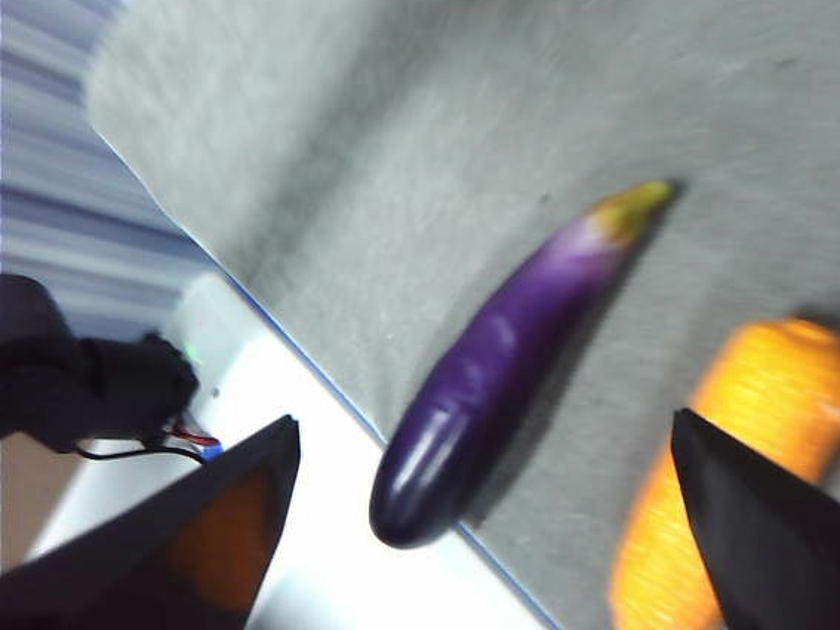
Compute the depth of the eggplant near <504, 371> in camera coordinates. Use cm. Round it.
29
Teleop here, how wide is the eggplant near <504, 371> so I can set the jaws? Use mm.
41
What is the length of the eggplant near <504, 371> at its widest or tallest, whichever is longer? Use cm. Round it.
18
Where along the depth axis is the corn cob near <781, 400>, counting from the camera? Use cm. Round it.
22
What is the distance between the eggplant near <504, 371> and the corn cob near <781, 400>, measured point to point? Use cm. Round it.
11
